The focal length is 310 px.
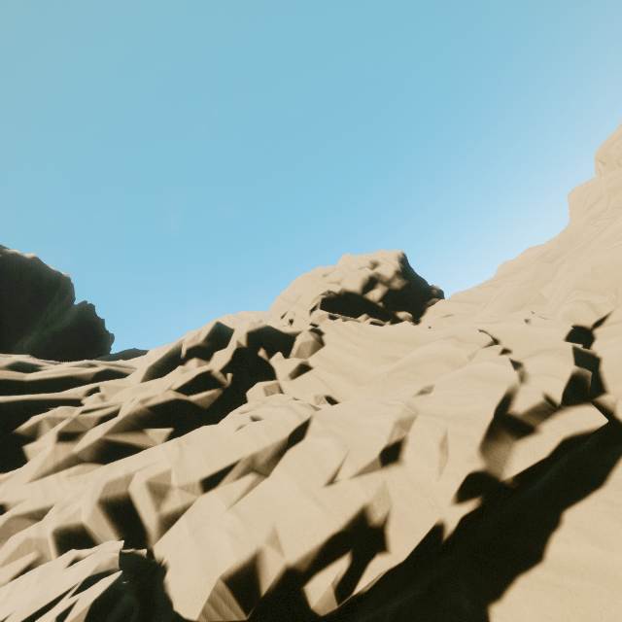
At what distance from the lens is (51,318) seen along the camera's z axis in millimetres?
46781

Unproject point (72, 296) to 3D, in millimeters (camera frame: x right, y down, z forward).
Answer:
(-37784, -2232, 49250)

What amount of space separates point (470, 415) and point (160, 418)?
10745 mm

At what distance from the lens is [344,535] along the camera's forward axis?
5.91 metres

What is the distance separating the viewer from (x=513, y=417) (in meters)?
6.24

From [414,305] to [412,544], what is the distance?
18326 mm

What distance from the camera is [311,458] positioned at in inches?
290

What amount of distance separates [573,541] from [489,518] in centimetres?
128

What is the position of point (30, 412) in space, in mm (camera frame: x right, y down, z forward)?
(-10741, 3891, 11914)

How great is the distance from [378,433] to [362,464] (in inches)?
28.5

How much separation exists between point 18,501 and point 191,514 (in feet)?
19.9

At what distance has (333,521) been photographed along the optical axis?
5961mm

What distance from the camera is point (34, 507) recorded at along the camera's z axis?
28.4ft

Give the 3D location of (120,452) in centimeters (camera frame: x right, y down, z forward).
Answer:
(-672, 500, 1100)

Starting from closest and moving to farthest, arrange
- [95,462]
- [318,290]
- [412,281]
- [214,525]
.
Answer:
[214,525] < [95,462] < [318,290] < [412,281]

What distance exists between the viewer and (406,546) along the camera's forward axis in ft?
18.9

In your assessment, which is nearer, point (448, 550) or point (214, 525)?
point (448, 550)

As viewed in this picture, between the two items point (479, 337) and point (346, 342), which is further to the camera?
point (346, 342)

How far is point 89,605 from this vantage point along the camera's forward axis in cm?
420

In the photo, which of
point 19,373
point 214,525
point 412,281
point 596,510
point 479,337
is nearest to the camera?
point 596,510

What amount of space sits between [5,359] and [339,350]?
52.6 feet

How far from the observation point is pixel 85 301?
56656mm

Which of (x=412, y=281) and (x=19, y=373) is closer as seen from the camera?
(x=19, y=373)
